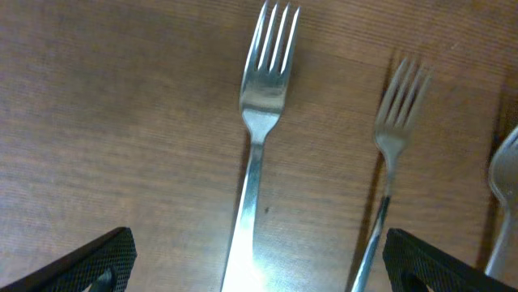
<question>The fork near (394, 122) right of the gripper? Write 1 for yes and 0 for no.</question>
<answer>1</answer>
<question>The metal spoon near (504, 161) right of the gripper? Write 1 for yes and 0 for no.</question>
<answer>1</answer>
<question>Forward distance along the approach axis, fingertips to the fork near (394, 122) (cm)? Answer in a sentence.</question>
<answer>Projected onto the approach axis, the distance from the fingertips to the fork near (394, 122) comes to 8.4cm.</answer>
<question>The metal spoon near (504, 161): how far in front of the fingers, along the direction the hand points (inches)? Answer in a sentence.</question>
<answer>The remaining forward travel before the fingers are even with the metal spoon near (504, 161) is 3.2in.</answer>
